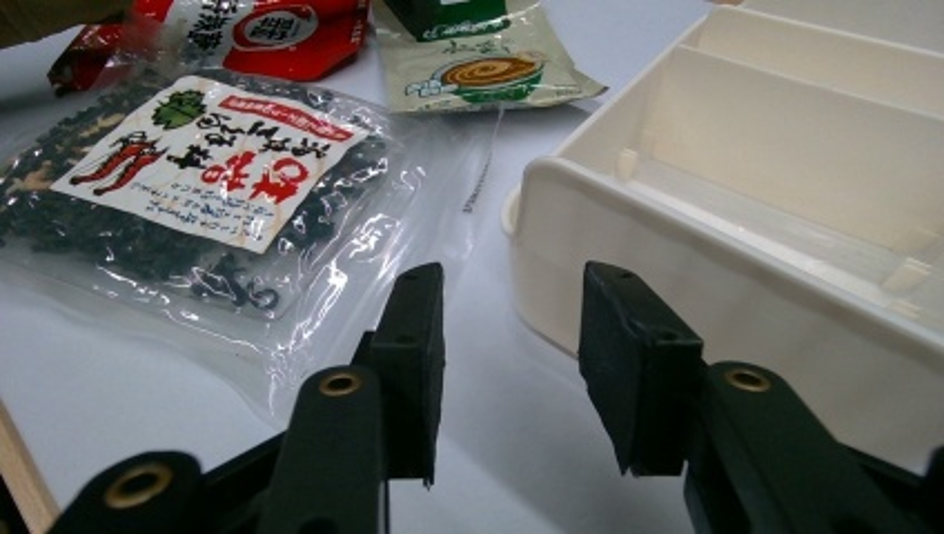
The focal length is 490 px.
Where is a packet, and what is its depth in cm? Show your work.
Location: (473, 54)
Edges: (380, 57), (563, 51)
Size in the image = √((563 − 380)² + (57 − 51)²) = 183 px
Real size ≈ 13.2 cm
Distance from the camera = focal length × real size / size in the image = 490 × 13.2 / 183 = 35.3 cm
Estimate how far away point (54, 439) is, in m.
0.18
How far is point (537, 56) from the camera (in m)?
0.31
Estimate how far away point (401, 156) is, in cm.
27.0
